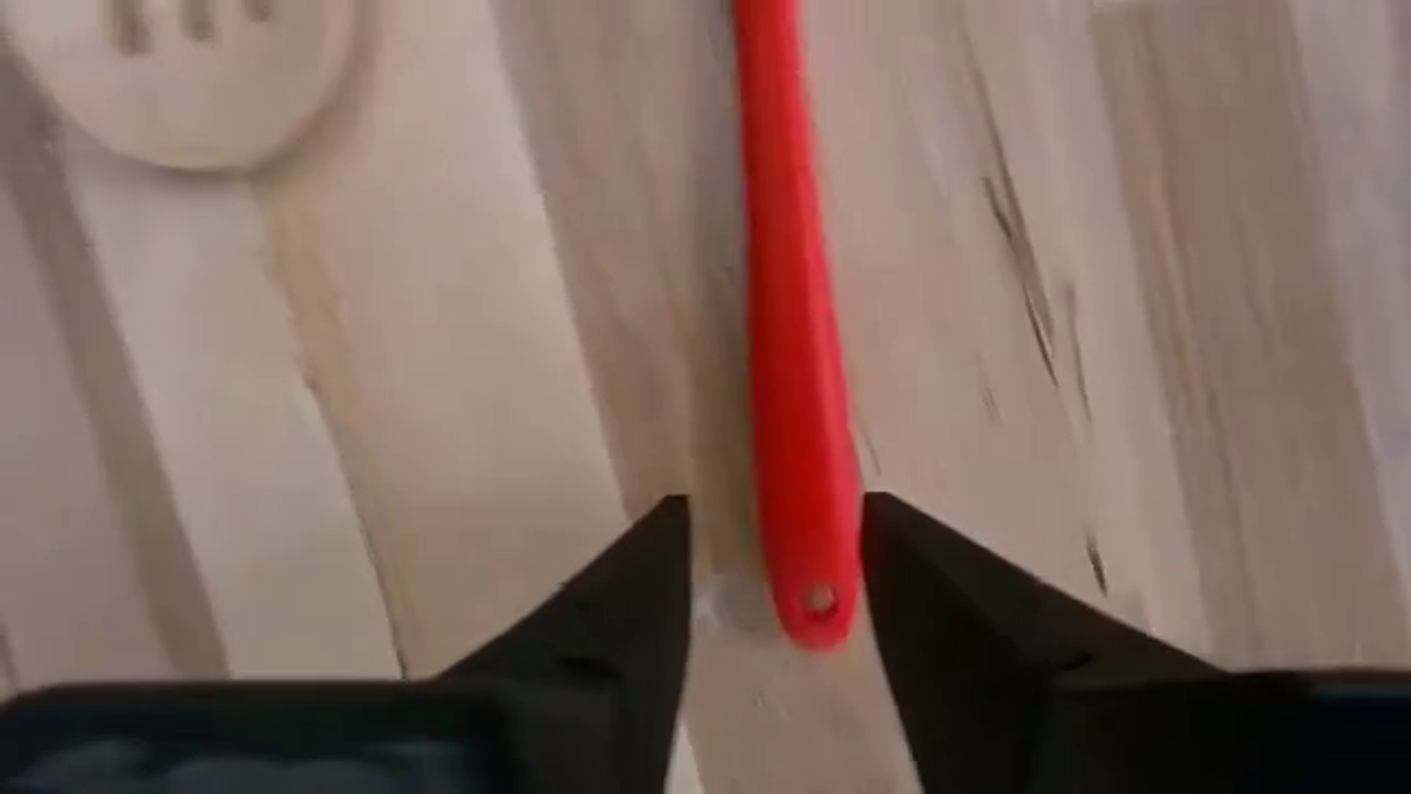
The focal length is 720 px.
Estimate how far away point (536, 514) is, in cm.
14.1
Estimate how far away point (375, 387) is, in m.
0.141
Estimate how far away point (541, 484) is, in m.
0.141
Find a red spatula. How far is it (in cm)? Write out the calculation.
Location: (788, 331)
Edge pixels: (745, 328), (837, 322)
Apparent span = sqrt((837 - 745)^2 + (328 - 322)^2) = 92 px
Physical span ≈ 1.6 cm
Depth = focal length * physical span / apparent span = 720 * 1.6 / 92 = 12.5 cm
